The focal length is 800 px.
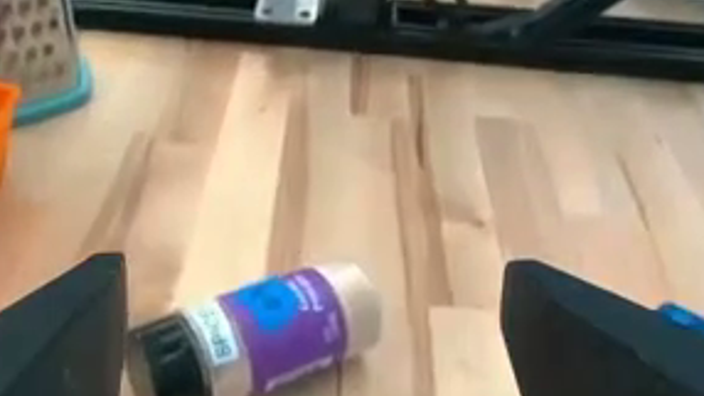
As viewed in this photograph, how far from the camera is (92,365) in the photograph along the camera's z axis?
0.287 ft

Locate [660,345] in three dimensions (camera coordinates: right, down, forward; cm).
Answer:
(3.0, 1.4, 8.4)

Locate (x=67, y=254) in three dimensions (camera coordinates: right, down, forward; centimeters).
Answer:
(-15.7, 3.1, 42.5)

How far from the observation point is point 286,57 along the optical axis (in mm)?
632

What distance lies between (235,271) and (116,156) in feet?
0.43

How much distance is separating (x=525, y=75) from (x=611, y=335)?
0.58 metres

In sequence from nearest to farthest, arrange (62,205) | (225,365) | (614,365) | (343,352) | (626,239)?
(614,365) < (225,365) < (343,352) < (62,205) < (626,239)

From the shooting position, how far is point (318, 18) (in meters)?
0.64

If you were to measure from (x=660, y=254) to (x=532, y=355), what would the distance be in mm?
414

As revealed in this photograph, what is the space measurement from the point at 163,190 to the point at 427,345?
0.18 m

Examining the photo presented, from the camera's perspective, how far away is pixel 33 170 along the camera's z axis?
480 millimetres

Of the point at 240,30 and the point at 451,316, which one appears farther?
the point at 240,30

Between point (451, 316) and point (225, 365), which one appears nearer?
point (225, 365)

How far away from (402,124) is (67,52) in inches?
9.43

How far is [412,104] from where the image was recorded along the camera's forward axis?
59.2cm

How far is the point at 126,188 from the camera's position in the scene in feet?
1.56

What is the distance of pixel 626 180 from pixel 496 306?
164mm

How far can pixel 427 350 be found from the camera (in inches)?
15.90

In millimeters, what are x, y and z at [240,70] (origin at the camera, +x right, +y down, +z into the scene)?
(-87, -99, 607)

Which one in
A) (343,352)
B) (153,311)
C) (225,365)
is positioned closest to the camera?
(225,365)

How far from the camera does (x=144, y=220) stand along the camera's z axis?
456mm

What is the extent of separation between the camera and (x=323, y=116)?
1.858 ft

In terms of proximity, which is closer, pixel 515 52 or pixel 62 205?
pixel 62 205
